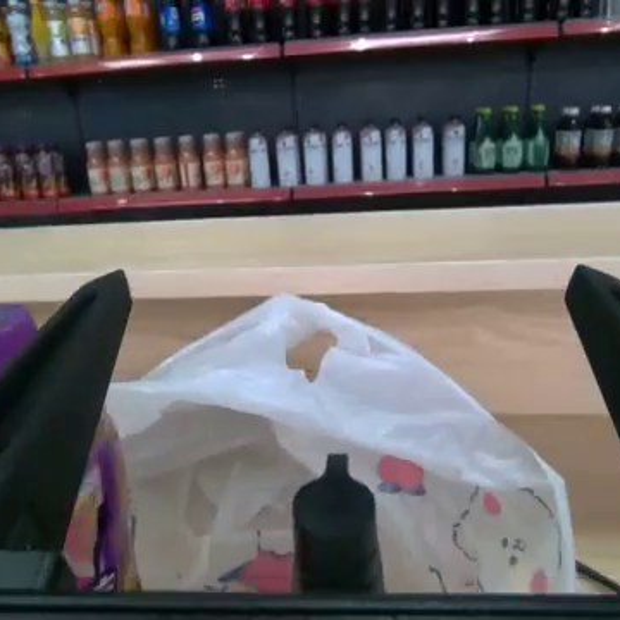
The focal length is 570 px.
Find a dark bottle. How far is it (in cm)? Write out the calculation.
Pixel: (567, 130)
Opposite edges: (568, 107), (568, 167)
Span in the image = 167 - 107 = 60 px
Physical span: about 17.6 cm
Distance from the camera = focal length * physical span / span in the image = 570 * 17.6 / 60 = 167.2 cm
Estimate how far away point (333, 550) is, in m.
0.220
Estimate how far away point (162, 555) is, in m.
0.381
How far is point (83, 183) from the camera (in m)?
1.960
